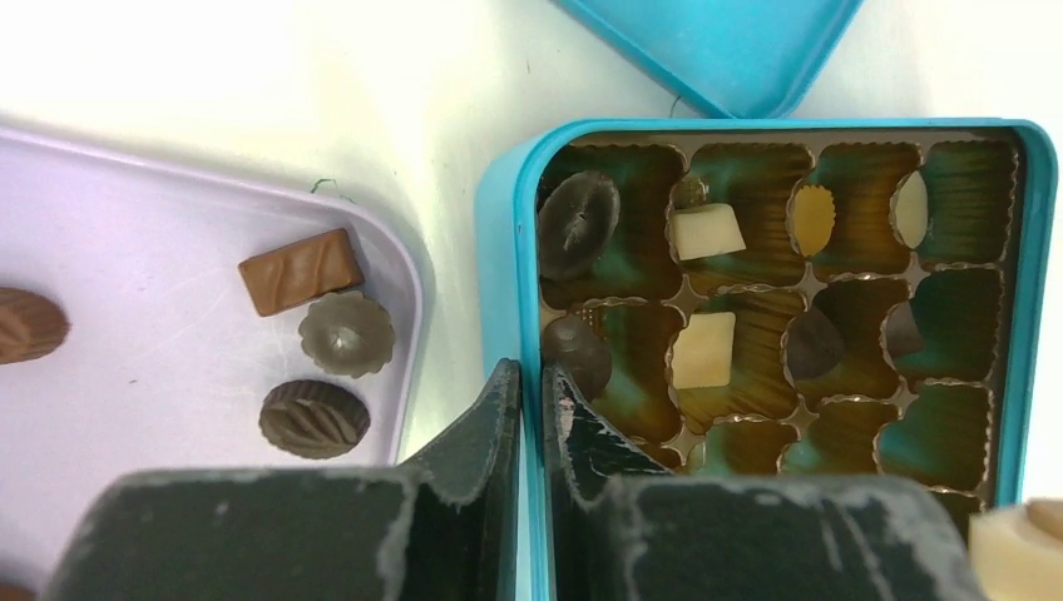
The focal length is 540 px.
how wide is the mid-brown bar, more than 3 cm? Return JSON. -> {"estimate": false}
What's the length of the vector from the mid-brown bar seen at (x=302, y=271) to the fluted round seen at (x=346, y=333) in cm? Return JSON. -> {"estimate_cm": 2.5}
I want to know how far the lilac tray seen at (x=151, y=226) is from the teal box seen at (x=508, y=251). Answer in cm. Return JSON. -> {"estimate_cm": 12.5}
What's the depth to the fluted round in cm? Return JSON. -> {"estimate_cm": 17.2}
